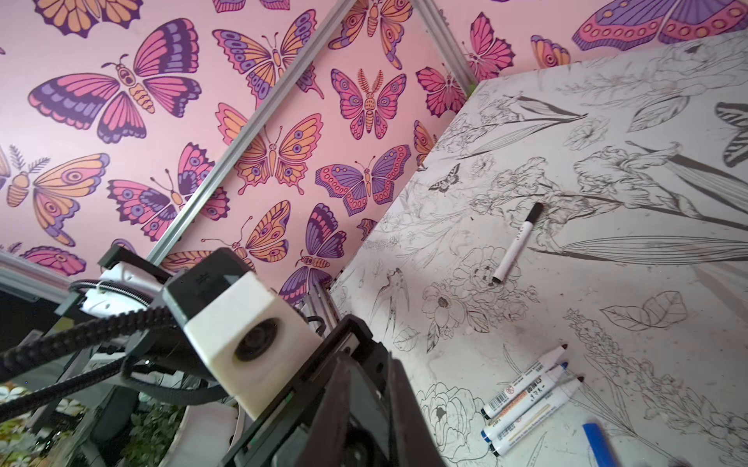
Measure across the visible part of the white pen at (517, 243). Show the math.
Real size ~ 13.7 cm
Edges: (495, 282), (541, 204)
Apparent size = sqrt((541 - 495)**2 + (282 - 204)**2) = 91 px
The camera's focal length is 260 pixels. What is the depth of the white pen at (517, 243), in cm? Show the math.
Distance = focal length * real size / apparent size = 260 * 13.7 / 91 = 39.1 cm
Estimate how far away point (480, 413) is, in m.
0.33
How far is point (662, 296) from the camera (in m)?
0.27
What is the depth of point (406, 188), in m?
0.72
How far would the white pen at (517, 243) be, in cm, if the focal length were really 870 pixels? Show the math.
Distance = focal length * real size / apparent size = 870 * 13.7 / 91 = 131.0 cm
